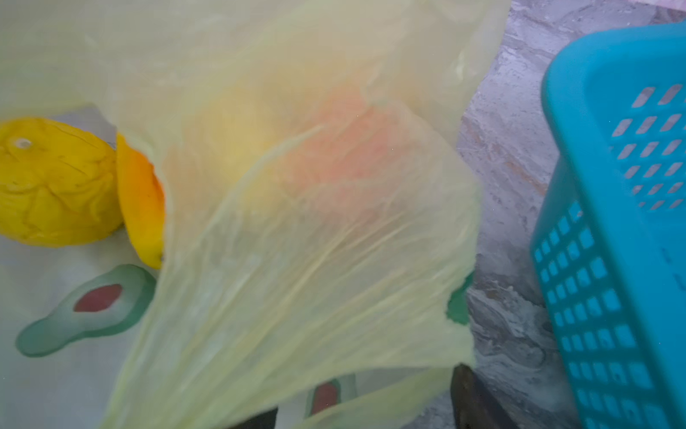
the spot at pixel (99, 241) observed depth: 20.6 centimetres
farther object (the yellow fruit at (43, 181) | the spot at pixel (623, 243)): the yellow fruit at (43, 181)
the spot at pixel (269, 380) distance to camera: 10.9 centimetres
the spot at pixel (129, 297)/the spot at pixel (28, 139) farther from lens: the spot at pixel (129, 297)
dist the spot at pixel (99, 241) to the yellow fruit at (43, 181): 5.1 centimetres
the spot at pixel (101, 301) ↔ the spot at pixel (607, 188) distance: 26.0 centimetres
the spot at pixel (101, 301) distance from viewpoint: 19.3 centimetres
the spot at pixel (607, 188) distance from viewpoint: 7.6 centimetres
